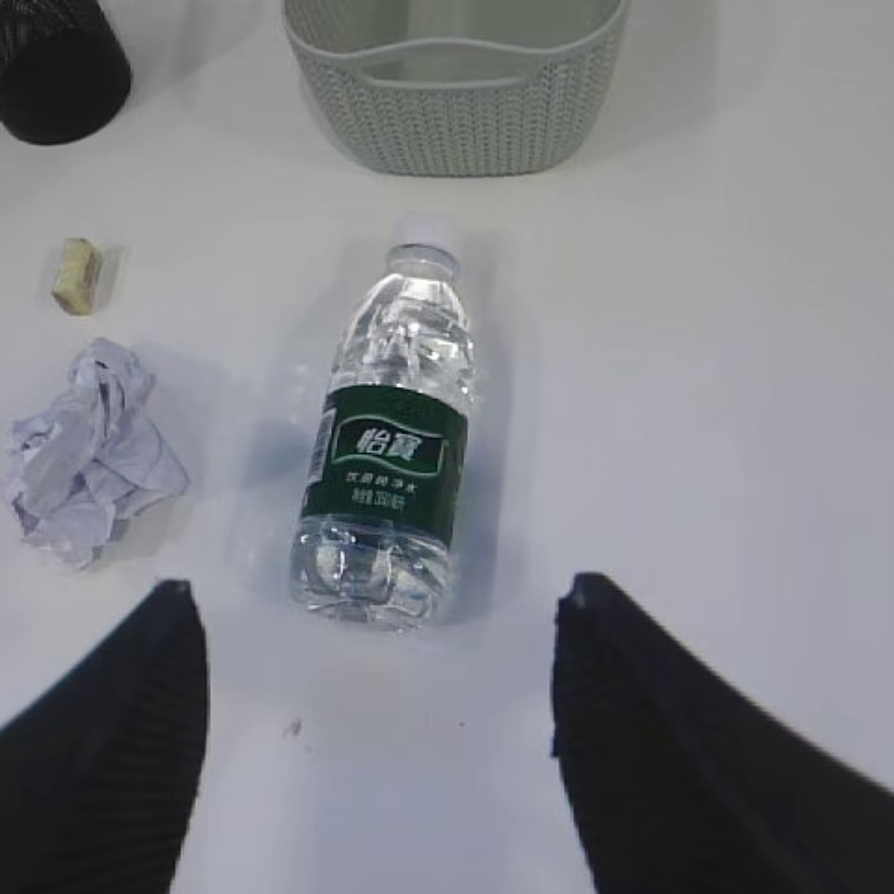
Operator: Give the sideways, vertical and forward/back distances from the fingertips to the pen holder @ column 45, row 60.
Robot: 159 mm left, 43 mm up and 406 mm forward.
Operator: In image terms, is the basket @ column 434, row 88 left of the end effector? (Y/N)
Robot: N.
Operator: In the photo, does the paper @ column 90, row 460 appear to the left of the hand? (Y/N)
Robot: Y.
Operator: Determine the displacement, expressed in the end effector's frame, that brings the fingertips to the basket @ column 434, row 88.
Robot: 32 mm right, 38 mm up and 307 mm forward.
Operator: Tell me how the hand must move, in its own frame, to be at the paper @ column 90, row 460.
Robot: 111 mm left, 99 mm down and 236 mm forward.
